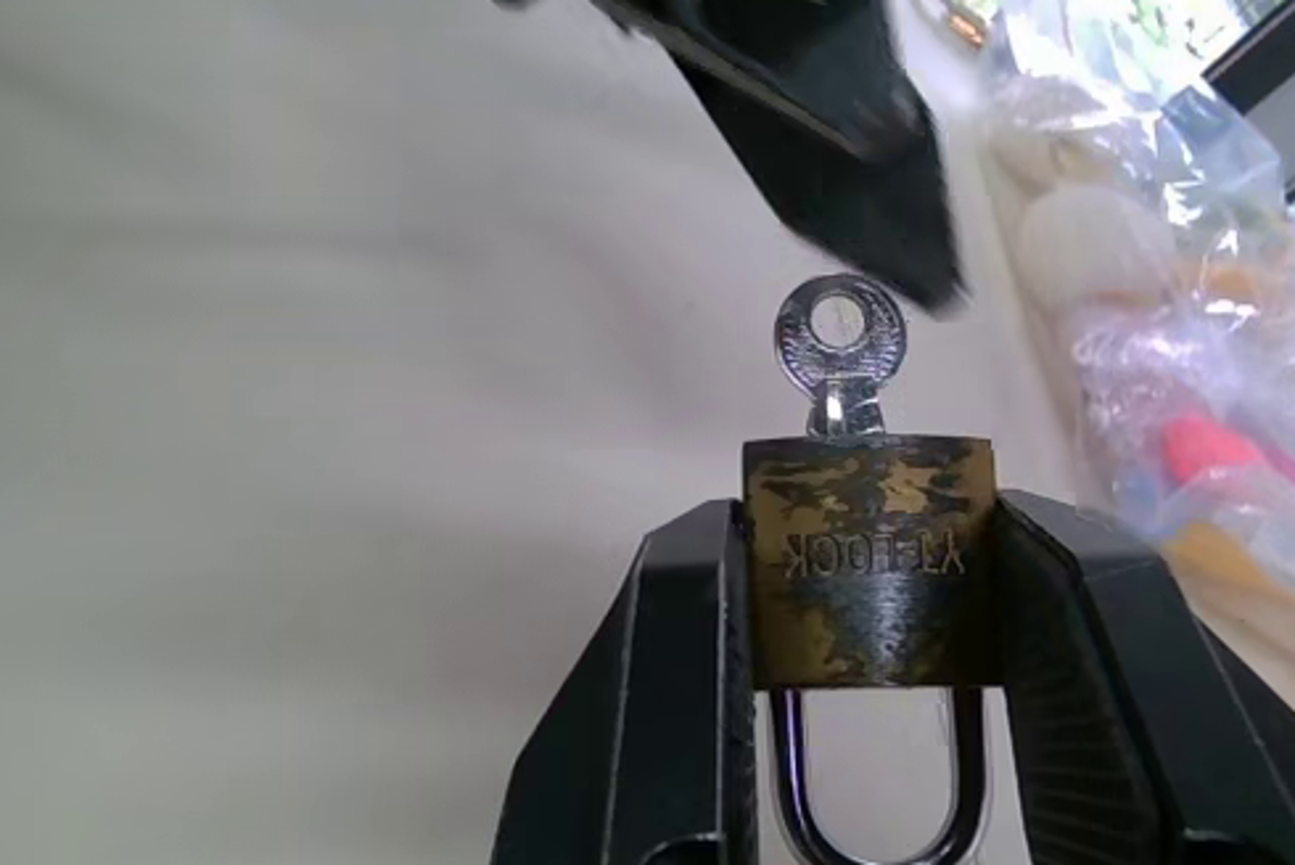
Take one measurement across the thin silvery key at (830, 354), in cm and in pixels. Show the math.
True size ~ 1.3 cm
Endpoints: (778, 354), (905, 354)
Apparent size = 905 - 778 = 127 px
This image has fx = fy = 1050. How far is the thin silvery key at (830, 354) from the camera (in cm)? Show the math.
Distance from the camera = focal length * true size / apparent size = 1050 * 1.3 / 127 = 10.7 cm
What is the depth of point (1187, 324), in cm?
46.7
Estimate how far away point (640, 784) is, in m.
0.062
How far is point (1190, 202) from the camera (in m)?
0.498
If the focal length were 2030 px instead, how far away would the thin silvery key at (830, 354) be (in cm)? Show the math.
Distance from the camera = focal length * true size / apparent size = 2030 * 1.3 / 127 = 20.8 cm
